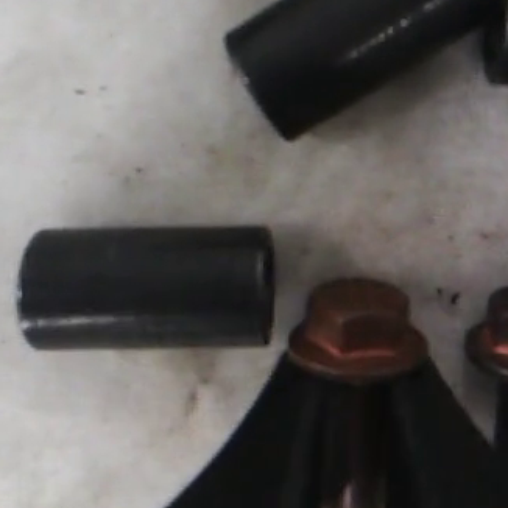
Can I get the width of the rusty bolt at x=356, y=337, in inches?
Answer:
0.7 inches
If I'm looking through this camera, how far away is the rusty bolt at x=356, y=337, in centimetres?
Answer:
10.5 centimetres
